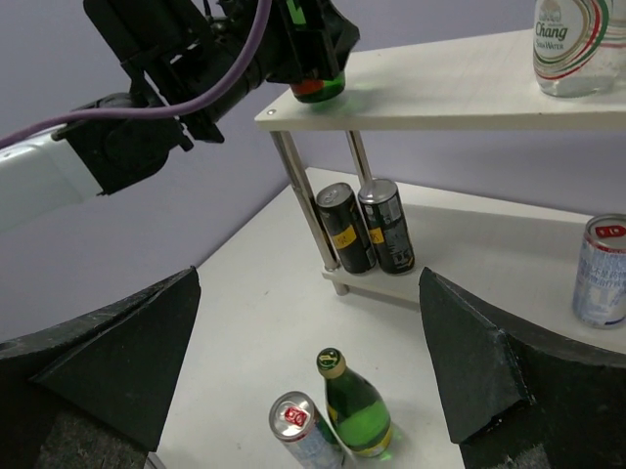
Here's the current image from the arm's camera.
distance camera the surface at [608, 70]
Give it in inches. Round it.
11 in
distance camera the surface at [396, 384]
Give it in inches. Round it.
21 in
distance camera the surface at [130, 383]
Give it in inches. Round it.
4 in
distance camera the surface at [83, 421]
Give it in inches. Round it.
3 in
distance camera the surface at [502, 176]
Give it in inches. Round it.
28 in
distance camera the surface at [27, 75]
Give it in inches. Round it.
23 in
